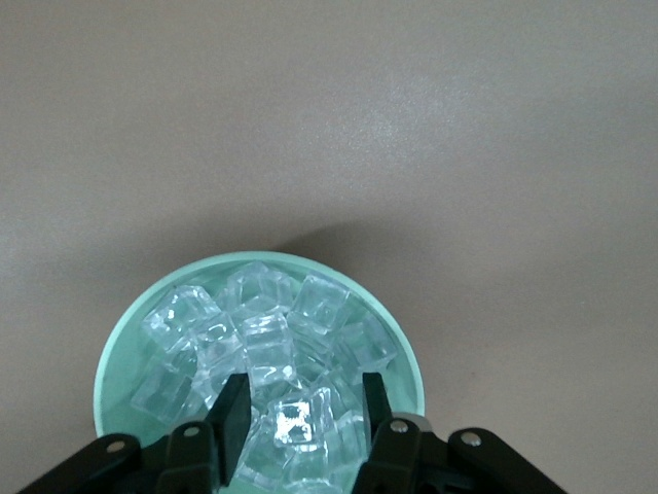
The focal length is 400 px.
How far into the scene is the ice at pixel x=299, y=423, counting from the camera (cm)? About 19.3 cm.
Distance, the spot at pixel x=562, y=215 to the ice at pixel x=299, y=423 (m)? About 0.170 m.
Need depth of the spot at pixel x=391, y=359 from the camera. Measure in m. About 0.182 m.
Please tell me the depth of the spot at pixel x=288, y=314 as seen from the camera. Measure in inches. About 7.5 in.
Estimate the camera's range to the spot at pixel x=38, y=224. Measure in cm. About 20.2 cm.
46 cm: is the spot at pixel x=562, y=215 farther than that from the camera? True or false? False.
